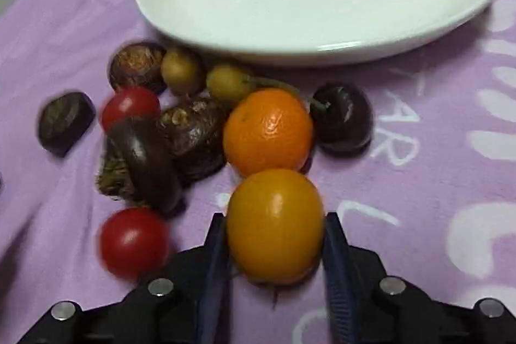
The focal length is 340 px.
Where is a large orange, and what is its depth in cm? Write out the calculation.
Position in the image: (268, 130)
Opposite edges: (223, 136), (312, 125)
Apparent size = √((312 - 223)² + (136 - 125)²) = 90 px
Physical size ≈ 3.6 cm
Depth = focal length · physical size / apparent size = 340 · 3.6 / 90 = 13.6 cm
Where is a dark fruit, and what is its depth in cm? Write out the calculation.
Position in the image: (344, 125)
Opposite edges: (341, 84), (341, 154)
Apparent size = 154 - 84 = 70 px
Physical size ≈ 2.9 cm
Depth = focal length · physical size / apparent size = 340 · 2.9 / 70 = 14.1 cm
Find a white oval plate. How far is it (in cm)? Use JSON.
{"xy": [308, 2], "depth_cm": 20.0}
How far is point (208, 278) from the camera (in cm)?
8.5
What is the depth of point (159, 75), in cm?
17.8
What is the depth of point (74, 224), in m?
0.145
